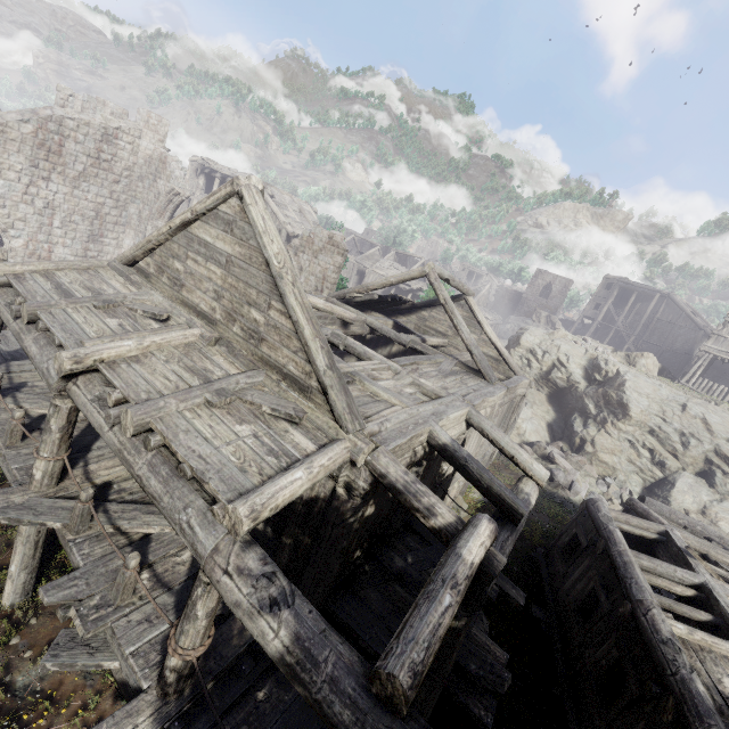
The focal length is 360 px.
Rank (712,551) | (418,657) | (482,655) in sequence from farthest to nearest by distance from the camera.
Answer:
(712,551) > (482,655) > (418,657)

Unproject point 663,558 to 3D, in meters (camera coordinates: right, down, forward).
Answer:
(8.83, 5.74, 10.77)

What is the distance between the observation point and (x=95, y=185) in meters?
21.2

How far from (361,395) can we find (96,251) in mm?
23424

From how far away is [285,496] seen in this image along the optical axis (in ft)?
15.5

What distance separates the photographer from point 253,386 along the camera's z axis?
6.70m

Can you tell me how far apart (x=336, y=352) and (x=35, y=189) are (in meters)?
18.0

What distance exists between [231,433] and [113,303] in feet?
15.4

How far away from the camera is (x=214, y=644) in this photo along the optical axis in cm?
525

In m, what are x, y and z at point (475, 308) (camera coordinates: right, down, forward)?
(5.66, -2.87, 18.58)

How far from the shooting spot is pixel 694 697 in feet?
19.3

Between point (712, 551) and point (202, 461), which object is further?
point (712, 551)

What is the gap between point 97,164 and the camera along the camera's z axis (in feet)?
68.2

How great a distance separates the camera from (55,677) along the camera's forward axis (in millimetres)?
6375

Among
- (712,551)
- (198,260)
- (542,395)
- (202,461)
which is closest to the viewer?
(202,461)

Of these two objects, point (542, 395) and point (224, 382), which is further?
point (542, 395)

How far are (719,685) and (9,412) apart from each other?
1432 centimetres

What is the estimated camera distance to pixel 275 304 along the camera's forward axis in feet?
22.2

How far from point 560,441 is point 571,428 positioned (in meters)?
0.97

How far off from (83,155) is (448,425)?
24.7 meters

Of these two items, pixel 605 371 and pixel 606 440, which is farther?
pixel 605 371

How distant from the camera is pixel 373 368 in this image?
9.82 m

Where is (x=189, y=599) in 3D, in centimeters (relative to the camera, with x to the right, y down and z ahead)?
(-212, 286, 443)
